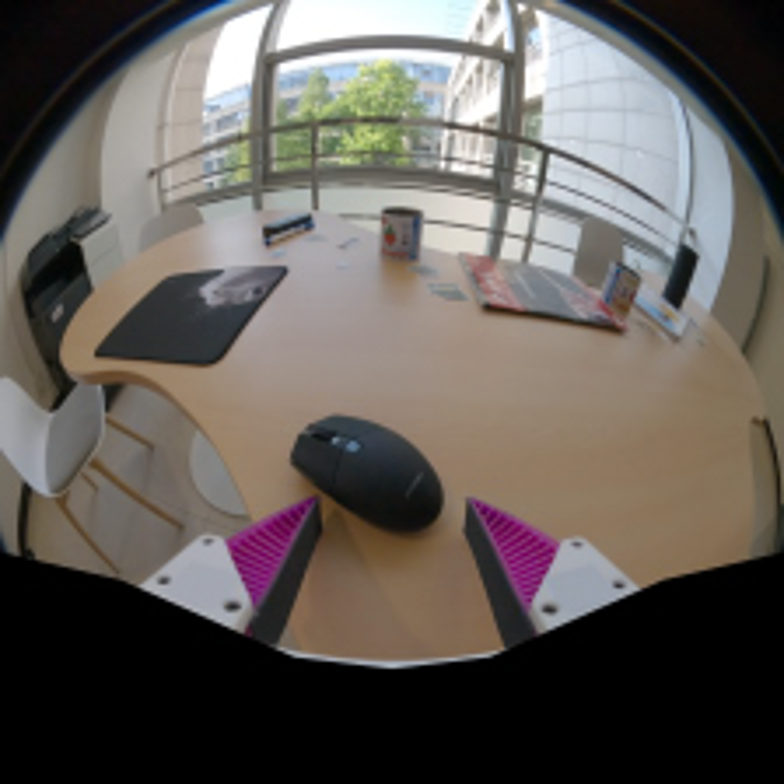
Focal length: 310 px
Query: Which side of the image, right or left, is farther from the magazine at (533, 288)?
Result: Left
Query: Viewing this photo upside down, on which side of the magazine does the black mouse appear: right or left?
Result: Right
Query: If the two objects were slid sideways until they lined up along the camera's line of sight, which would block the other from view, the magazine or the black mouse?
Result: The black mouse
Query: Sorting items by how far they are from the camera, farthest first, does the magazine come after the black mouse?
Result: No
